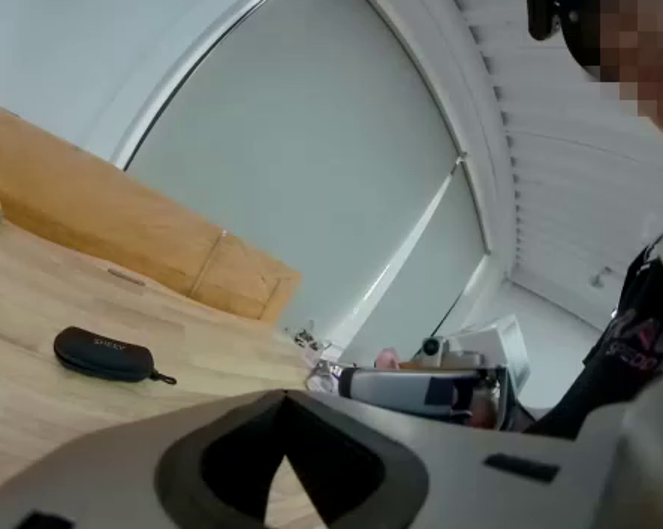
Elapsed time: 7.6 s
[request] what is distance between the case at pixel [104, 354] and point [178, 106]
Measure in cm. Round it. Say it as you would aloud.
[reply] Eighty-seven centimetres.
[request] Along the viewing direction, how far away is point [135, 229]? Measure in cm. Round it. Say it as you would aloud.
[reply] Fifty-two centimetres.
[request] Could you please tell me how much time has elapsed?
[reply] The elapsed time is 7.6 seconds.
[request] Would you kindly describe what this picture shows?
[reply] A tilted view from a gripper shows a black zippered case on a light wooden surface, a cluttered container of items nearby, large pale panels behind, and part of a person at the right edge.
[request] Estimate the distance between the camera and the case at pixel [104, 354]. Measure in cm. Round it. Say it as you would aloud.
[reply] Twenty-one centimetres.
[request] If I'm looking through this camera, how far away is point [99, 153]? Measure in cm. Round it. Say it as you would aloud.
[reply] Forty-one centimetres.
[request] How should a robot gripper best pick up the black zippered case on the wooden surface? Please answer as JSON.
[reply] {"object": "black zippered case", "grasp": "close the jaws across the narrower sides near the middle", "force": "gentle but firm", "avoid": "pulling on the zip tab"}
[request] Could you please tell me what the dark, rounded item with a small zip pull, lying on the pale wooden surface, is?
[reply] A black zippered case.
